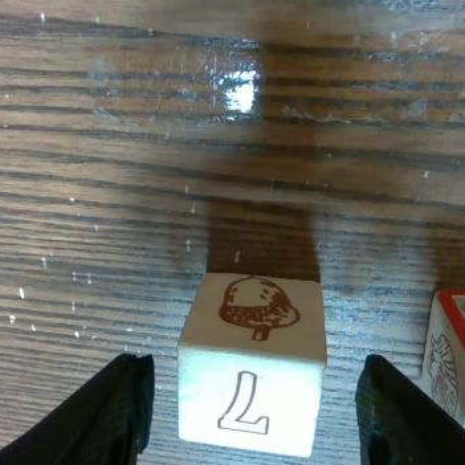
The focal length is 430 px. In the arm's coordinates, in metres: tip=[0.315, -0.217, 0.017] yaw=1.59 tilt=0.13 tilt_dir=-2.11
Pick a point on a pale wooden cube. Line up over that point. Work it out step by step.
Pale wooden cube: pixel (252, 347)
Where the gripper would land: (235, 380)
Offset right in the picture ≈ 0.004 m
Offset up in the picture ≈ 0.013 m
Picture right, in the arm's axes = (cos(yaw), sin(yaw)) = (cos(1.59), sin(1.59)) = (-0.019, 1.000)
Picture up, in the arm's axes = (-sin(yaw), cos(yaw)) = (-1.000, -0.019)
Move = offset right × picture right + offset up × picture up = 0.004 × (-0.019, 1.000) + 0.013 × (-1.000, -0.019) = (-0.013, 0.004) m
New position = tip + move = (0.315, -0.217) + (-0.013, 0.004) = (0.302, -0.213) m
Length of the move = √((-0.013)² + 0.004²) = 0.014 m
Lined up before the move (within 0.02 m)? 0.014 < 0.02, so yes
